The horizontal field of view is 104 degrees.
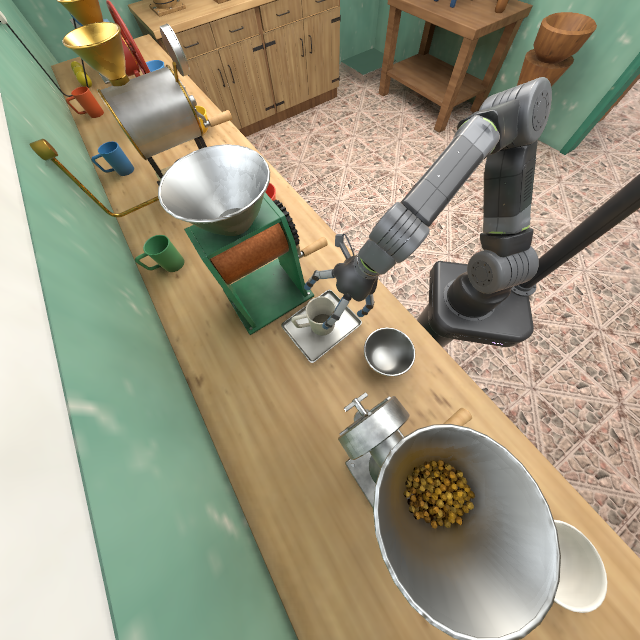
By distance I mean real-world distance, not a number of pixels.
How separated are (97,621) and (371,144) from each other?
3145 mm

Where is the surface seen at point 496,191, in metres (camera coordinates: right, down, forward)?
(0.393, -0.286, 0.554)

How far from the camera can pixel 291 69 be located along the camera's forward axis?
2397 millimetres

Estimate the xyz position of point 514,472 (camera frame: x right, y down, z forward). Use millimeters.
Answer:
(210, 165, 269)

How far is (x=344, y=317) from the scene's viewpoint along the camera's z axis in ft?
2.54

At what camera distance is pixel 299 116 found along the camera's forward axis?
9.088 feet

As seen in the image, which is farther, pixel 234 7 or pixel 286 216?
pixel 234 7

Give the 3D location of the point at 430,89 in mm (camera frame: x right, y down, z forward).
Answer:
(1092, -2278, 2460)

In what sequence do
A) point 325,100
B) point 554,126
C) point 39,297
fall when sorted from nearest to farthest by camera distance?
point 39,297 → point 554,126 → point 325,100

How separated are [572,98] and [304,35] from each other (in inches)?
93.38

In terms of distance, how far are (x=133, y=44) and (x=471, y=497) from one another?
1765 mm

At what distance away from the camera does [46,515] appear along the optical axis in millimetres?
251

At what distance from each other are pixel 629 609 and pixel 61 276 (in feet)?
4.23

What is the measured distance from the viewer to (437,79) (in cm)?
252.8

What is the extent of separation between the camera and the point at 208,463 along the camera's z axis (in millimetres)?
579

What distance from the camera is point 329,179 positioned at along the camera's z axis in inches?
91.56

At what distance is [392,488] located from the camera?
310mm

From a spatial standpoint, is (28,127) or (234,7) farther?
(234,7)

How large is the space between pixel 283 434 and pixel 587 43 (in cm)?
340.1

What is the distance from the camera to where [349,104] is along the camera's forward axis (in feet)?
9.24

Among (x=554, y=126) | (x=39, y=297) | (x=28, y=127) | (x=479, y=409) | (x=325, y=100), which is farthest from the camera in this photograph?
(x=325, y=100)

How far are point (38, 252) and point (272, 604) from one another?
81.4cm

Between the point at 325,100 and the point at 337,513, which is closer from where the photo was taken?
the point at 337,513
